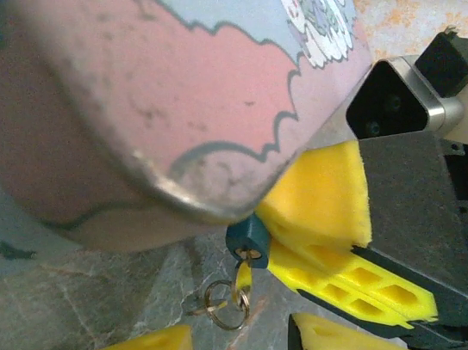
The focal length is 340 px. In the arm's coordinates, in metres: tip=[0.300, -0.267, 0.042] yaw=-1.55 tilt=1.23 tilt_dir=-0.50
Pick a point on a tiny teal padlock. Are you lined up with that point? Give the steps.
Tiny teal padlock: pixel (247, 241)
Where the gripper would land if lowered straight down: (162, 341)
Gap right in the picture ≈ -0.007 m (measured in the arm's xy plane; from this camera angle, the point appears right of the landing spot)
Gap up in the picture ≈ 0.023 m
Picture right, in the arm's axes = (cos(yaw), sin(yaw)) = (cos(-1.55), sin(-1.55)) = (0.021, -1.000)
Picture up, in the arm's axes = (-sin(yaw), cos(yaw)) = (1.000, 0.021)
Move = gap right * picture right + gap up * picture up = -0.007 * (0.021, -1.000) + 0.023 * (1.000, 0.021) = (0.023, 0.007) m
Target = tip + move = (0.300, -0.267) + (0.023, 0.007) = (0.323, -0.260) m
Length of the move = sqrt(0.023^2 + 0.007^2) = 0.024 m
Lined up (within 0.02 m)? 0.024 >= 0.02, so no
